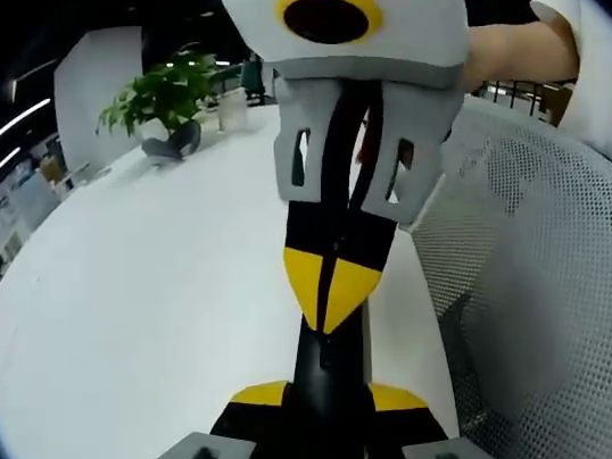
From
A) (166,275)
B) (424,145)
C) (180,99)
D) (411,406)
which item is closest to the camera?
(411,406)

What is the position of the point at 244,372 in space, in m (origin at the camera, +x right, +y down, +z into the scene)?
(-0.044, 0.092, 0.136)

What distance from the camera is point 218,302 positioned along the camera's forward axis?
0.185 m

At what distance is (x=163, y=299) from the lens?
19.0 cm

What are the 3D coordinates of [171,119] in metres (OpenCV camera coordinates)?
(-0.356, -0.298, 0.513)

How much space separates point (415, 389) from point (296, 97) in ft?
0.599

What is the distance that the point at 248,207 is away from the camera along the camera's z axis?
0.993 ft

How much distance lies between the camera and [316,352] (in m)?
0.124

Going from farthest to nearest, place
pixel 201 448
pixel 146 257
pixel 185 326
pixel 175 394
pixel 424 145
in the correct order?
pixel 146 257
pixel 185 326
pixel 175 394
pixel 424 145
pixel 201 448

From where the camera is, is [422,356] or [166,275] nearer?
[422,356]

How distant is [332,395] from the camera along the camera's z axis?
0.101 metres

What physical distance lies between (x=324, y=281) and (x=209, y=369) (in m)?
0.104

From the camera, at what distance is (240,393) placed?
83 mm

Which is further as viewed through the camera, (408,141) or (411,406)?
(408,141)

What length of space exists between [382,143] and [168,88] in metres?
0.614

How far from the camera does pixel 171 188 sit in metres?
0.396

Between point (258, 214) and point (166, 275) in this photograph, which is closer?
point (166, 275)

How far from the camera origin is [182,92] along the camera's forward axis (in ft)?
1.587

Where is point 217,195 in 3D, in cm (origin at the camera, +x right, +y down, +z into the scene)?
(-13.1, -5.2, 34.0)

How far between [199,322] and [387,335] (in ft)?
0.477

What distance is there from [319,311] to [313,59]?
13.2 cm

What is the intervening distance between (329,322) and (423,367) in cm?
7.4

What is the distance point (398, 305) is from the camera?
0.170m
